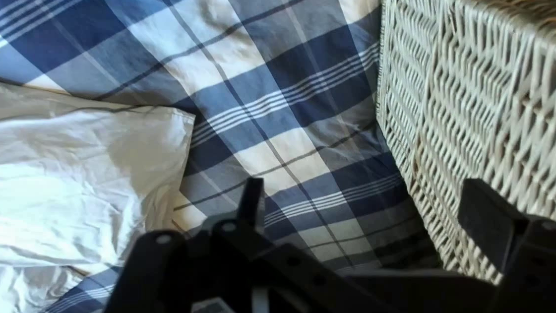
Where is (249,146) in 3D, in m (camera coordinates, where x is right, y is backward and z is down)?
(-0.059, -0.756, -0.022)

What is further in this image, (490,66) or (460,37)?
(460,37)

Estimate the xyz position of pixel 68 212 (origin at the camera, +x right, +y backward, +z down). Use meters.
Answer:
(-0.374, -0.666, 0.099)

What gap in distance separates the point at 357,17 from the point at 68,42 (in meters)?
0.460

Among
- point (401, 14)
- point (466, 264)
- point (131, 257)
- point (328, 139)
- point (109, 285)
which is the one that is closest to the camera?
point (131, 257)

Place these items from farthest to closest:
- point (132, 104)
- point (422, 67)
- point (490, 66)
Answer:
point (132, 104)
point (422, 67)
point (490, 66)

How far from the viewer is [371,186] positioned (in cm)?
85.1

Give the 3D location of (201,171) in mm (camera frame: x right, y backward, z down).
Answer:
(-163, -783, 32)

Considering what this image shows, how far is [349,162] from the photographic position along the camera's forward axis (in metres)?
0.813

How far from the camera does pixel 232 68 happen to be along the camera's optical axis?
63.9cm

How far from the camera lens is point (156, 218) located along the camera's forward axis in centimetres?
79.9

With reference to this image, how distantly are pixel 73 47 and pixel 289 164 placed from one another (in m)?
0.449

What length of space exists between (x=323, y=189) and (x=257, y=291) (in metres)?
0.771

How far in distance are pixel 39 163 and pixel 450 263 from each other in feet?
2.136

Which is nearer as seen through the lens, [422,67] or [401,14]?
[422,67]

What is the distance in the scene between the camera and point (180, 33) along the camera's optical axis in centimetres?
58.3

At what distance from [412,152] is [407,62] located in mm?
140

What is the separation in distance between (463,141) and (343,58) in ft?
0.987

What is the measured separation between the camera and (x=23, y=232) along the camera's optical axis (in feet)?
2.188

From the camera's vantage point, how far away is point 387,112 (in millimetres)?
681

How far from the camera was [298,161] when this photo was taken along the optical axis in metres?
0.798

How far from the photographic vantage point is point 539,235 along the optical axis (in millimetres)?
109

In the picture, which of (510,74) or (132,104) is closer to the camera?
(510,74)
